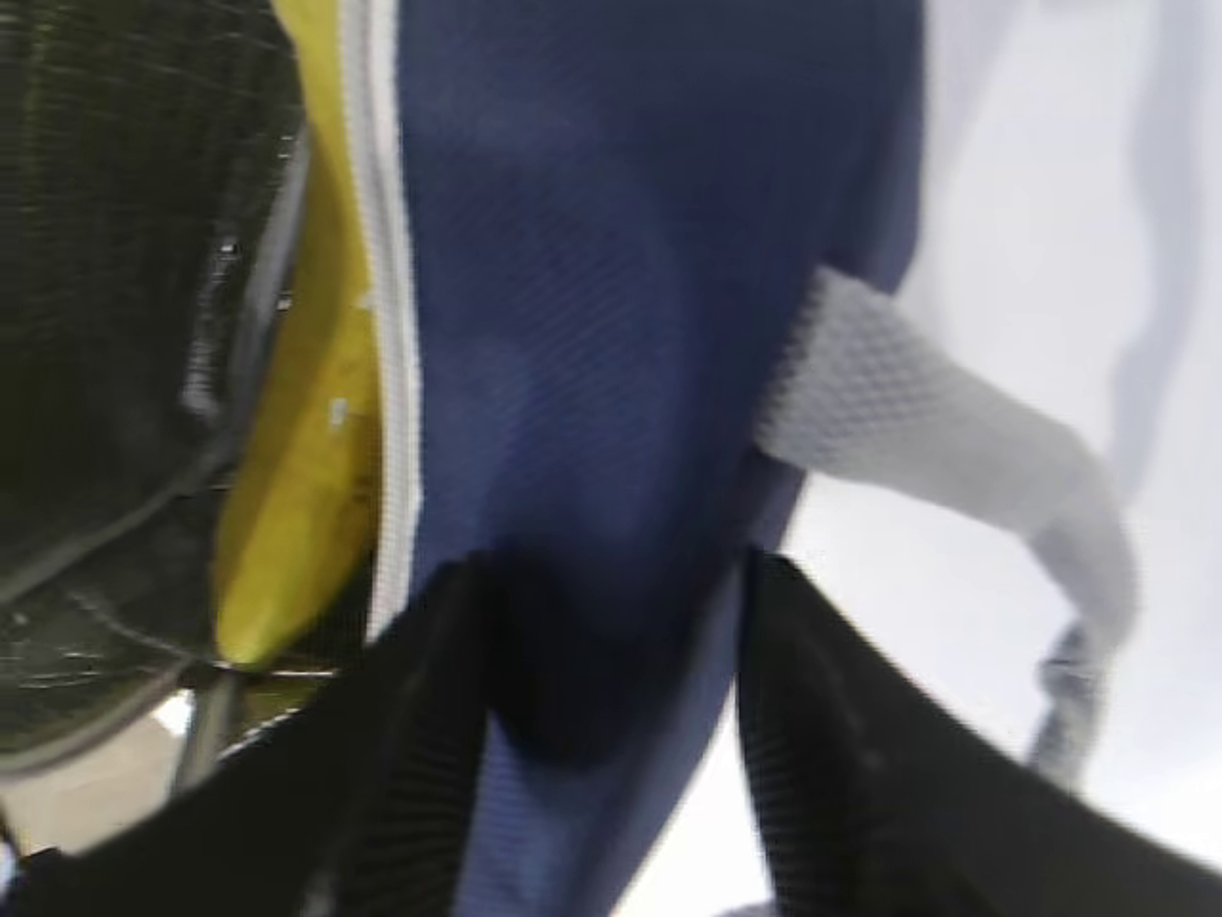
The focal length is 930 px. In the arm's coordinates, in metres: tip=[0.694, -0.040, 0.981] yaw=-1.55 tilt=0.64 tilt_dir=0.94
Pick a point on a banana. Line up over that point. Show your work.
Banana: pixel (308, 459)
Going straight down, the gripper lands at: (606, 620)
Offset right in the picture ≈ -0.134 m
Offset up in the picture ≈ 0.009 m
Picture right, in the arm's axes = (cos(yaw), sin(yaw)) = (cos(-1.55), sin(-1.55)) = (0.021, -1.000)
Picture up, in the arm's axes = (-sin(yaw), cos(yaw)) = (1.000, 0.021)
Move = offset right × picture right + offset up × picture up = -0.134 × (0.021, -1.000) + 0.009 × (1.000, 0.021) = (0.006, 0.134) m
Goal = tip + move = (0.694, -0.040) + (0.006, 0.134) = (0.700, 0.094) m
Distance to move = √(0.006² + 0.134²) = 0.134 m
Lined up already (within 0.02 m)? 0.134 ≥ 0.02, so no
